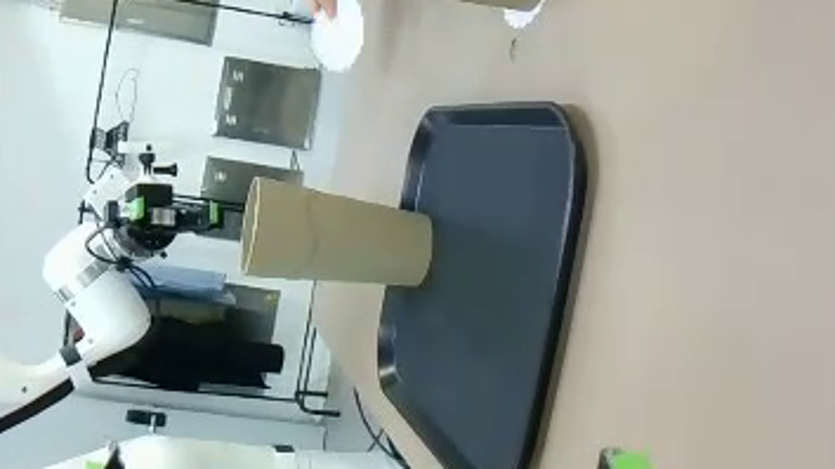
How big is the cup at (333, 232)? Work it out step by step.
Real span ≈ 16.0 cm
Edge pixels: (244, 227), (430, 239)
Apparent span = sqrt((430 - 244)^2 + (239 - 227)^2) = 186 px
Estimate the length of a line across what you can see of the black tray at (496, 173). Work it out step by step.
Real span ≈ 26.1 cm
Edge pixels: (447, 467), (509, 104)
Apparent span = sqrt((509 - 447)^2 + (467 - 104)^2) = 368 px
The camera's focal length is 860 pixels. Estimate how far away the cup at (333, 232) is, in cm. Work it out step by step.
Depth = focal length * real span / apparent span = 860 * 16.0 / 186 = 74.0 cm
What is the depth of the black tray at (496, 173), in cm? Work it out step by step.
Depth = focal length * real span / apparent span = 860 * 26.1 / 368 = 61.0 cm
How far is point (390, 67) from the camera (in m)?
0.96
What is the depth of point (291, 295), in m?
4.40
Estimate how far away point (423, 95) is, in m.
0.82
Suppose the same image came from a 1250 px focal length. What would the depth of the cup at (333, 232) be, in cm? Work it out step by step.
Depth = focal length * real span / apparent span = 1250 * 16.0 / 186 = 107.5 cm
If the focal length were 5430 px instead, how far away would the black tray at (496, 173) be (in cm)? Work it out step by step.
Depth = focal length * real span / apparent span = 5430 * 26.1 / 368 = 385.1 cm
